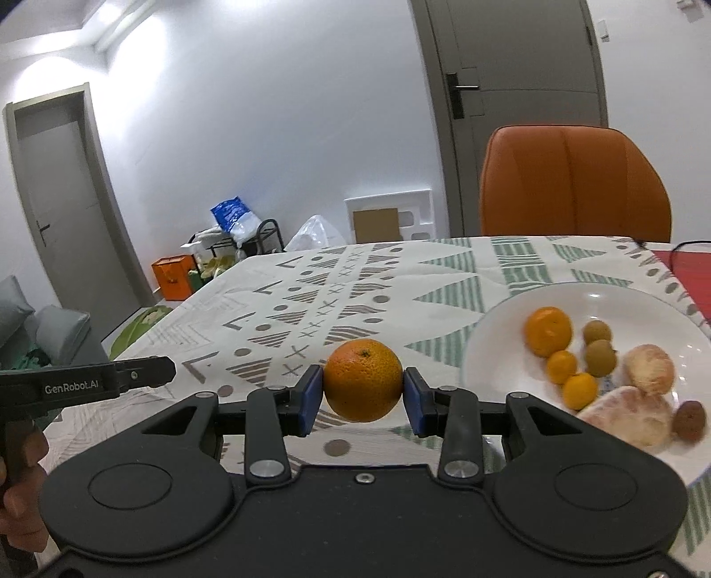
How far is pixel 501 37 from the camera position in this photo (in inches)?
43.29

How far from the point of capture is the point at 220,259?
2062mm

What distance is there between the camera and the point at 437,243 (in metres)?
0.471

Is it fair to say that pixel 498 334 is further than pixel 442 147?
No

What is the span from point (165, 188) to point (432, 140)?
187.4cm

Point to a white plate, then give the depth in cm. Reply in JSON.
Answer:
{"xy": [498, 338], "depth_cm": 23.2}

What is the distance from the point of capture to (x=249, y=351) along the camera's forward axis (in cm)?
31.4

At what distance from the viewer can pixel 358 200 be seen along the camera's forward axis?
1.698 meters

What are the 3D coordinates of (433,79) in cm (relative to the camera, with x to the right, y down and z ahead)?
(32.4, -100.9, 130.7)

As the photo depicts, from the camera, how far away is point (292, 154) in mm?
1697

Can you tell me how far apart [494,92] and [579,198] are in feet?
3.229

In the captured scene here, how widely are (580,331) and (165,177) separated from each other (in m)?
2.550

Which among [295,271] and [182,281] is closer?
[295,271]

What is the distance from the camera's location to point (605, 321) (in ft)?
0.734

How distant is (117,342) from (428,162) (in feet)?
7.997

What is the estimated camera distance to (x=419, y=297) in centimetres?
35.1

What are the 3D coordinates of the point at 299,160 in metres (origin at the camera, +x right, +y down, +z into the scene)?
(-0.363, -0.734, 1.705)

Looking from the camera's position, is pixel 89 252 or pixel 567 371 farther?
pixel 89 252
